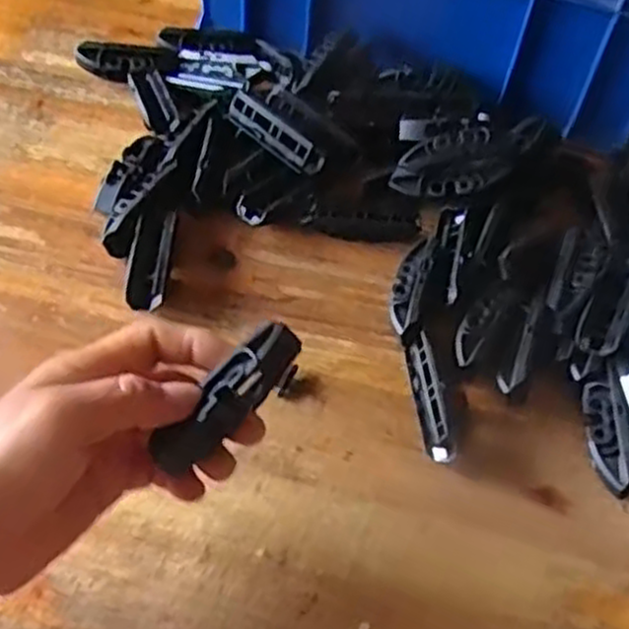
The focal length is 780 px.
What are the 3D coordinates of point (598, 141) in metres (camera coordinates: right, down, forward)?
(0.197, -0.120, 0.537)

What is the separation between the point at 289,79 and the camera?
1.697ft

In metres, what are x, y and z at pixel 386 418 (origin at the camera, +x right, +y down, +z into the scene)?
(0.037, 0.053, 0.398)

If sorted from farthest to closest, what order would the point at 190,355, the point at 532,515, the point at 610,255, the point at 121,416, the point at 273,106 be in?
the point at 273,106 → the point at 610,255 → the point at 532,515 → the point at 190,355 → the point at 121,416

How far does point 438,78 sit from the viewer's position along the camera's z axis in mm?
516

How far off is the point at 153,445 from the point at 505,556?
17.0 cm

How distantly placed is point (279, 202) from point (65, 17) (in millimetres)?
264

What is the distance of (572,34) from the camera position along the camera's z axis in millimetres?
490

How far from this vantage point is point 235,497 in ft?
1.206

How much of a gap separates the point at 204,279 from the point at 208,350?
0.125 meters

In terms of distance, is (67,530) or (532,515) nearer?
(67,530)

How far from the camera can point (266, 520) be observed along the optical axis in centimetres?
36.2

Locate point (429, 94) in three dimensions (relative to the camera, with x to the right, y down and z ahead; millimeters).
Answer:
(75, -145, 508)

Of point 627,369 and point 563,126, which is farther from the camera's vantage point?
point 563,126

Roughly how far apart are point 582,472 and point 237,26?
0.390m

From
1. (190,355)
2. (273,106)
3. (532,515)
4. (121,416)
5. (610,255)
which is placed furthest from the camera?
(273,106)

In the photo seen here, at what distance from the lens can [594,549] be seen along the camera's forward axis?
36.5 centimetres

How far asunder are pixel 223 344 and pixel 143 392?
4.4cm

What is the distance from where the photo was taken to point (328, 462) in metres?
0.382

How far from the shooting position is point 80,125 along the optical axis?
520mm

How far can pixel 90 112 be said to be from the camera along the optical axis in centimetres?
52.9

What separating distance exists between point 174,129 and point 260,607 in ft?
0.979

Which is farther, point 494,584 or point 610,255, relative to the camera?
point 610,255
